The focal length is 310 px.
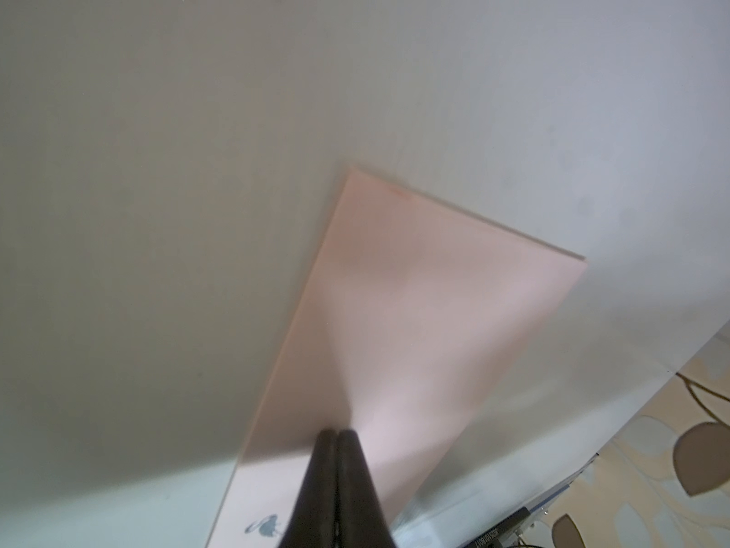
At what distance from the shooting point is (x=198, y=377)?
0.190ft

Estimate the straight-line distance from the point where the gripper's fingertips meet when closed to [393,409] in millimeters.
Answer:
22

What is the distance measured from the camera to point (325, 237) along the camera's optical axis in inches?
2.18

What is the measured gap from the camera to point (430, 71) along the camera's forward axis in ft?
0.162

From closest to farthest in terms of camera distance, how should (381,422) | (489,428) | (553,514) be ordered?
1. (381,422)
2. (489,428)
3. (553,514)

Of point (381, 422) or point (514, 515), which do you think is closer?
point (381, 422)

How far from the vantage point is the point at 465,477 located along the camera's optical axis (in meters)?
0.200

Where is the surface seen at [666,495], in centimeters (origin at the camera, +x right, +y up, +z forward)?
(45.3, -31.4, 51.1)

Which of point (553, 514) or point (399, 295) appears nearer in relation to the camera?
point (399, 295)

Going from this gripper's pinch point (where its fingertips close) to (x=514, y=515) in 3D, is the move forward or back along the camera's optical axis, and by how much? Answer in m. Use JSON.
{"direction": "forward", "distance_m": 0.337}

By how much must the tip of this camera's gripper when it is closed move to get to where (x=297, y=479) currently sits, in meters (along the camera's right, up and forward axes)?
(-0.013, -0.013, 0.003)

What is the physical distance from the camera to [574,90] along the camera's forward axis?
6.7 cm

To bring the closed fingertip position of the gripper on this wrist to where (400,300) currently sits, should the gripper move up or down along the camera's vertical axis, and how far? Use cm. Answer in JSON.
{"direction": "up", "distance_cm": 4.4}

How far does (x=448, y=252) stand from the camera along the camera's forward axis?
7.6cm

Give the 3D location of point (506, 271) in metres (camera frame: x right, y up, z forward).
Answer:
(0.040, 0.001, 0.092)

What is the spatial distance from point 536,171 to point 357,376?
0.065m

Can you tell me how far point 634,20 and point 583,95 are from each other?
0.054 ft

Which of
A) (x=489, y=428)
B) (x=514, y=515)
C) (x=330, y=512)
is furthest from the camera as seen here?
(x=514, y=515)

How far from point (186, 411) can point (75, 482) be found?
0.084ft

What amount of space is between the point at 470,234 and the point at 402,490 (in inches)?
5.27

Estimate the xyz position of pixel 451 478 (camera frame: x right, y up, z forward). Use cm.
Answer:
(4.9, -11.1, 18.5)

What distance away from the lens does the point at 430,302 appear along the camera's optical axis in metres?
0.083

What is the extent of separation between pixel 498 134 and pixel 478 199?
0.013 meters

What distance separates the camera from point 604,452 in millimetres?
572

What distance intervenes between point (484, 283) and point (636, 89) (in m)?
0.053

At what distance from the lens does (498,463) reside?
22.7cm

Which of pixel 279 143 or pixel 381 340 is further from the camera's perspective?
pixel 381 340
